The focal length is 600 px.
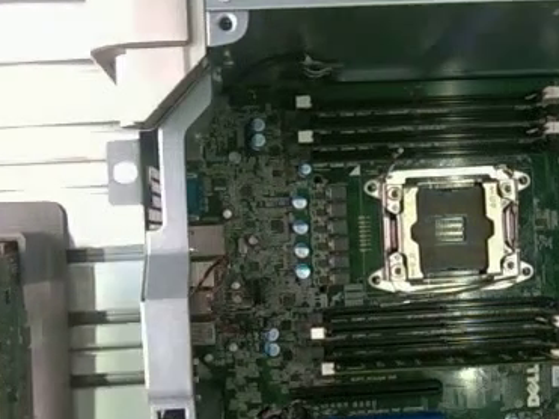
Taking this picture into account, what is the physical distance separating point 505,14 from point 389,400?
227mm

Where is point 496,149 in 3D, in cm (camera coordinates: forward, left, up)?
(36.9, -13.2, 3.6)

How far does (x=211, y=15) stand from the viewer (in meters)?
0.21

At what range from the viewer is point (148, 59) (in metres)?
0.21

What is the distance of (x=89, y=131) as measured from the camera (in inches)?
14.68

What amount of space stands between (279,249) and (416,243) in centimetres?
8.3

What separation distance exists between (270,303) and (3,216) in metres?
0.17

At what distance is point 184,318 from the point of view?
0.20m

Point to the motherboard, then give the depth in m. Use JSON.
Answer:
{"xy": [276, 266], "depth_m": 0.358}

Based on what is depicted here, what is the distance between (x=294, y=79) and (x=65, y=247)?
0.17 m

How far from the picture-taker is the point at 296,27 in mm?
237

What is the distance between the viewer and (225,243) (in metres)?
0.34

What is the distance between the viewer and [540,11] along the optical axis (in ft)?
0.86

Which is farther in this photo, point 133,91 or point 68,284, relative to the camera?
point 68,284

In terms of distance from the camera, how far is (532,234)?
370mm

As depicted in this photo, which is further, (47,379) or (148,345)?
(47,379)

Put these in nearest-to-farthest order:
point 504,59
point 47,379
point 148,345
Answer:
point 148,345
point 504,59
point 47,379

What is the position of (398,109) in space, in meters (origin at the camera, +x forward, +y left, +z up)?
(0.362, -0.071, 0.059)

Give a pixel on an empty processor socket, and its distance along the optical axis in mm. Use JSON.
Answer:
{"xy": [446, 229], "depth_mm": 364}
